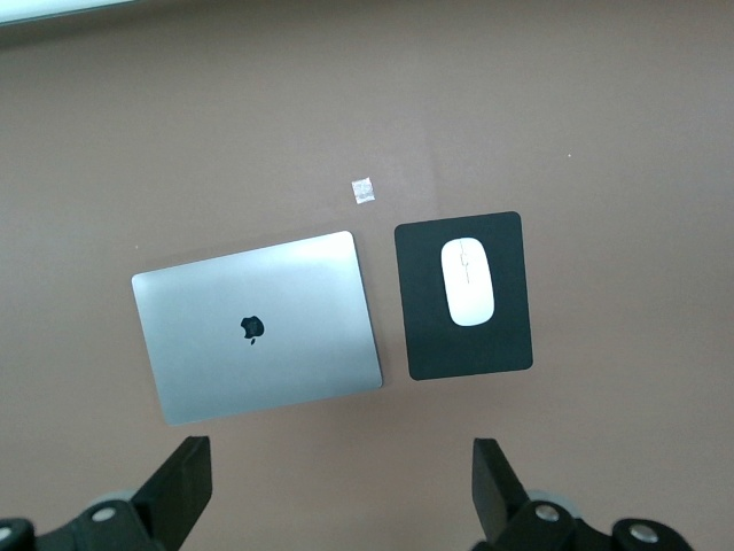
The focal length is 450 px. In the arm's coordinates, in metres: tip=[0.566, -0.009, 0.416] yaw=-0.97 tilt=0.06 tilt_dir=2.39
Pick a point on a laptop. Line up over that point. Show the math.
Laptop: at (264, 327)
Going straight down, the gripper lands at: (383, 294)
Offset right in the image: about -0.157 m
Offset up in the image: about -0.040 m
Image right, in the arm's axes = (cos(yaw), sin(yaw)) = (cos(-0.97), sin(-0.97)) = (0.565, -0.825)
Image up, in the arm's axes = (-sin(yaw), cos(yaw)) = (0.825, 0.565)
Move = offset right * image right + offset up * image up = -0.157 * (0.565, -0.825) + (-0.040) * (0.825, 0.565) = (-0.122, 0.107) m
Target = tip + move = (0.566, -0.009) + (-0.122, 0.107) = (0.444, 0.098) m
Distance to move = sqrt((-0.122)^2 + 0.107^2) = 0.162 m
Already lined up (within 0.02 m)? 0.162 >= 0.02, so no
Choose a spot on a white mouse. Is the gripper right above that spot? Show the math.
White mouse: at (467, 278)
Going straight down, the gripper lands at: (383, 294)
Offset right in the image: about 0.109 m
Offset up in the image: about 0.020 m
Image right, in the arm's axes = (cos(yaw), sin(yaw)) = (cos(-0.97), sin(-0.97)) = (0.565, -0.825)
Image up, in the arm's axes = (-sin(yaw), cos(yaw)) = (0.825, 0.565)
Move = offset right * image right + offset up * image up = 0.109 * (0.565, -0.825) + 0.020 * (0.825, 0.565) = (0.078, -0.079) m
Target = tip + move = (0.566, -0.009) + (0.078, -0.079) = (0.644, -0.088) m
Distance to move = sqrt(0.078^2 + (-0.079)^2) = 0.111 m
Lined up (within 0.02 m)? 0.111 >= 0.02, so no
